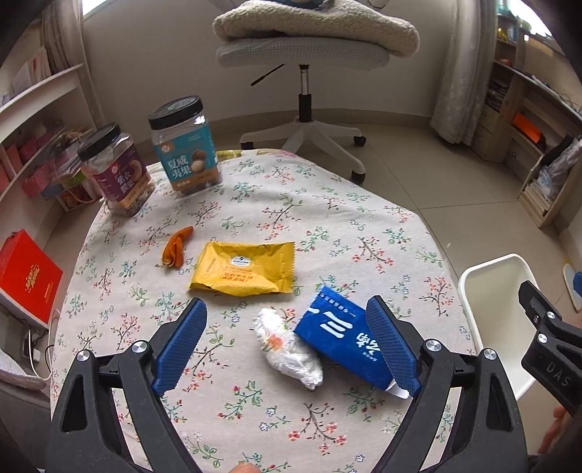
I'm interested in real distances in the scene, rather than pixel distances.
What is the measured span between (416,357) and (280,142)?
104.9 cm

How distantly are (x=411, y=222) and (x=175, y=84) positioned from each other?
48.59 inches

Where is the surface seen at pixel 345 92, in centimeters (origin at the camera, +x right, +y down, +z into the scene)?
(33.1, -83.6, 103.4)

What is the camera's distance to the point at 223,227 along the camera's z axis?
315 millimetres

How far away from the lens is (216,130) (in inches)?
43.97

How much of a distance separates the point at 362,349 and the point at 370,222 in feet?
0.637

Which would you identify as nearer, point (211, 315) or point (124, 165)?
point (211, 315)

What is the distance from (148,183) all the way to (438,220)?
862 mm

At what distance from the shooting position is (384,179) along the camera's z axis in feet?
2.629

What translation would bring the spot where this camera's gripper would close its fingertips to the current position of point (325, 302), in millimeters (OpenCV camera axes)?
(36, 22, 68)

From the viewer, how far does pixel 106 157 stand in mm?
261

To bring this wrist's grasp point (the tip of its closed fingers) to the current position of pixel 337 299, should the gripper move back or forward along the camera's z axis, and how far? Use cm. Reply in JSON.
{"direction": "forward", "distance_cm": 7.0}

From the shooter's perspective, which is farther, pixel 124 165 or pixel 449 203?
pixel 449 203

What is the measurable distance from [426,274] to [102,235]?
54.1 centimetres

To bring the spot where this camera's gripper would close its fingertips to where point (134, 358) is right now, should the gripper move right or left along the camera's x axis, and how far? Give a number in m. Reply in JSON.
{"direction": "left", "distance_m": 0.056}

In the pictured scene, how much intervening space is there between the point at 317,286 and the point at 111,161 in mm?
375

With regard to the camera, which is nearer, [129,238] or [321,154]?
[129,238]

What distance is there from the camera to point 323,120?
3.781 ft

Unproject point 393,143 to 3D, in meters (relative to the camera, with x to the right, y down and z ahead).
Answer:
(0.559, -0.510, 1.001)

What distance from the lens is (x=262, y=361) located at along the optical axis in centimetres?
20.3

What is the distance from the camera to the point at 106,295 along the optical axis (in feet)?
0.818

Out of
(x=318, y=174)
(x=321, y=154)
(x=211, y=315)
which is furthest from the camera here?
(x=321, y=154)

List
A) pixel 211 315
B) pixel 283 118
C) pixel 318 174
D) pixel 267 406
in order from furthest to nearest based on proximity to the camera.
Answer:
pixel 283 118, pixel 318 174, pixel 211 315, pixel 267 406

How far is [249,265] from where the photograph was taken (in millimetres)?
268

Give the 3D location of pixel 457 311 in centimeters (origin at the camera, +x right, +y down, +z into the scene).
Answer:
(21.5, 8.9, 21.1)

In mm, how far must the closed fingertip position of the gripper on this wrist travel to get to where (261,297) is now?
125

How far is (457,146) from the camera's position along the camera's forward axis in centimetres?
104.7
